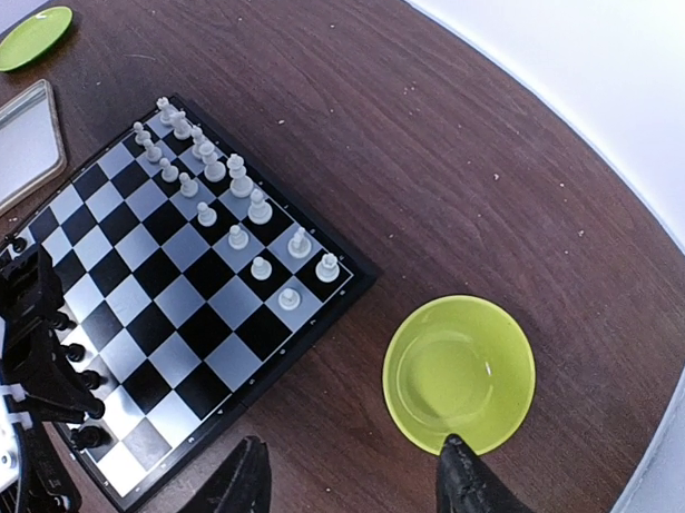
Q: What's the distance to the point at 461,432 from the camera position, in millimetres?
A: around 253 millimetres
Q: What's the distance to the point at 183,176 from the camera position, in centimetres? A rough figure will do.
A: around 29 centimetres
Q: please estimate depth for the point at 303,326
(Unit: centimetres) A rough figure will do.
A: around 28 centimetres
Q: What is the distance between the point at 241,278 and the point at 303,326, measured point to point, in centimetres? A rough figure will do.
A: around 6 centimetres
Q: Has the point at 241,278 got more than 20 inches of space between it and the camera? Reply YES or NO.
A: NO
